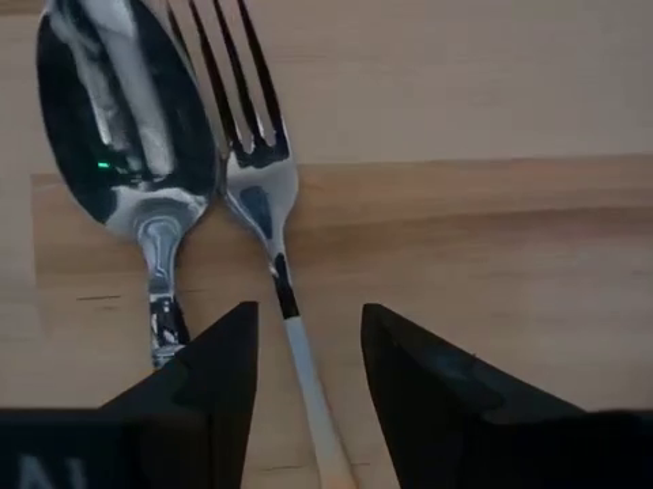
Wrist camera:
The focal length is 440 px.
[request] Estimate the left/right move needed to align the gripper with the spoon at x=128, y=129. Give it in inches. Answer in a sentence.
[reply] With respect to the gripper tips, the lateral displacement of the spoon at x=128, y=129 is 1.7 inches left.
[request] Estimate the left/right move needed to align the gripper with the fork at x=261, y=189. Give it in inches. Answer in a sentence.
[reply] With respect to the gripper tips, the lateral displacement of the fork at x=261, y=189 is 0.5 inches left.
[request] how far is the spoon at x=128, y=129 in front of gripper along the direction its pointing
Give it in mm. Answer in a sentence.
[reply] The remaining forward travel before the fingers are even with the spoon at x=128, y=129 is 6 millimeters.
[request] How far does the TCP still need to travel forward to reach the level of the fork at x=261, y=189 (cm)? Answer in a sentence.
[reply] Measured along the approach axis, the fingertips are short of the fork at x=261, y=189 by 0.9 centimeters.
